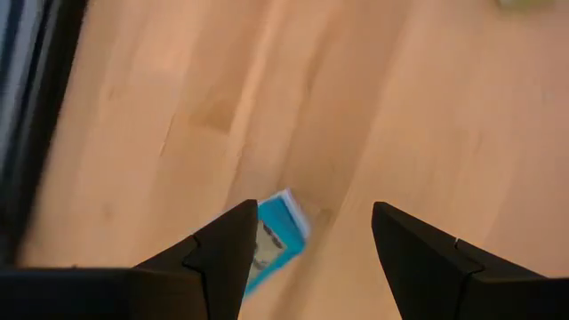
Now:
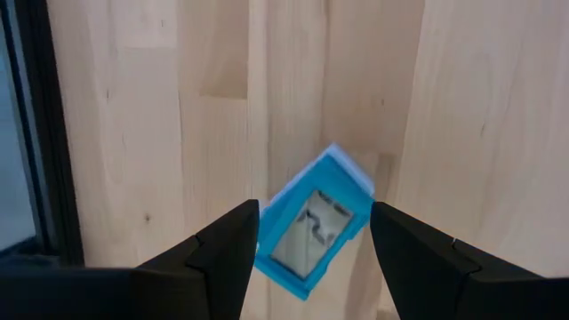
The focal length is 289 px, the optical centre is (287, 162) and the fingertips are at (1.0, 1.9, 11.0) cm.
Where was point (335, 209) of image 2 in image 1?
[272, 241]
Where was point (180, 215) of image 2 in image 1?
[141, 218]
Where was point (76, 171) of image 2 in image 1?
[55, 153]
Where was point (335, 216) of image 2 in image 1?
[271, 247]
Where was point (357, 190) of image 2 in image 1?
[295, 230]
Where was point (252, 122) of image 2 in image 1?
[226, 153]
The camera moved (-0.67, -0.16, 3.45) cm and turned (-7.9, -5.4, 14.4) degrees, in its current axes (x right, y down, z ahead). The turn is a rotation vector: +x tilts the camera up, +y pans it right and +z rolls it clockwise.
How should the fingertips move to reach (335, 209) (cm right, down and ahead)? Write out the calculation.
Match in image 1: (272, 241)
Lens distortion: small
Corrected for the turn = (272, 241) rotated by (7.9, 5.4, -14.4) degrees = (314, 198)
Parallax in x = 314 − 335 = -21 px
Pixels from centre = 314 − 287 = 27 px
Depth = (focal length × move right − pixels from centre × move ahead) / parallax = (289 × (-0.67) − 27 × 3.45) / (-21) = (-193.63 − 93.15) / (-21) = -286.78 / (-21) = 13.7 cm
Right of the camera = (x − centre x) × depth / focal length = (335 − 287) × 13.7 / 289 = 2.3 cm
Down from the camera = (y − centre y) × depth / focal length = (209 − 162) × 13.7 / 289 = 2.2 cm
Offset = (right, down, depth) − fingertips = (2.3, 2.2, 13.7) − (1.0, 1.9, 11.0) = (1.3, 0.3, 2.7) cm
Between the fingers? no
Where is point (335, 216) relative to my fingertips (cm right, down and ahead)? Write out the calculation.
Match in image 1: (271, 247)
Lens distortion: small
Corrected for the turn = (271, 247) rotated by (7.9, 5.4, -14.4) degrees = (314, 204)
Parallax in x = 314 − 335 = -21 px
Pixels from centre = 314 − 287 = 27 px
Depth = (focal length × move right − pixels from centre × move ahead) / parallax = (289 × (-0.67) − 27 × 3.45) / (-21) = (-193.63 − 93.15) / (-21) = -286.78 / (-21) = 13.7 cm
Right of the camera = (x − centre x) × depth / focal length = (335 − 287) × 13.7 / 289 = 2.3 cm
Down from the camera = (y − centre y) × depth / focal length = (216 − 162) × 13.7 / 289 = 2.6 cm
Offset = (right, down, depth) − fingertips = (2.3, 2.6, 13.7) − (1.0, 1.9, 11.0) = (1.3, 0.7, 2.7) cm
Between the fingers? no
